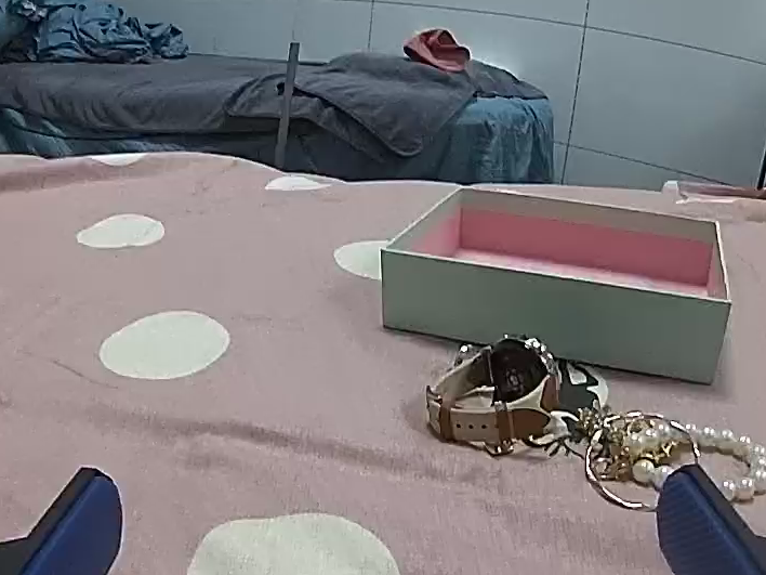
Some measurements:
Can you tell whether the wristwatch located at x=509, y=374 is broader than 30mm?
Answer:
Yes
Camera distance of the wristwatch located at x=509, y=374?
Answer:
12.6in
